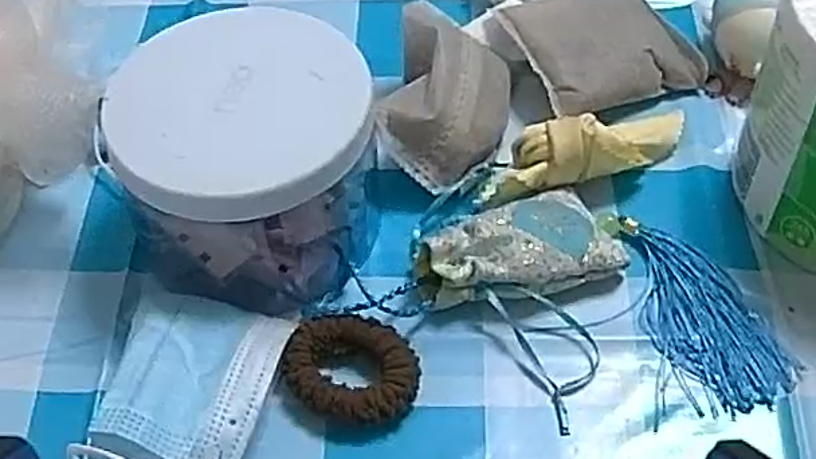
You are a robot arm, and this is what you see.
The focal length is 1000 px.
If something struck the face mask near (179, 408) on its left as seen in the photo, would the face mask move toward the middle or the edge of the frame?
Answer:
the middle
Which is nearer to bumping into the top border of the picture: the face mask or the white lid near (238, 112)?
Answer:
the white lid
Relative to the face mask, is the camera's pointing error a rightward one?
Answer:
yes
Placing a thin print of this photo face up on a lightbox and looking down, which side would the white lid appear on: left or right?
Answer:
left
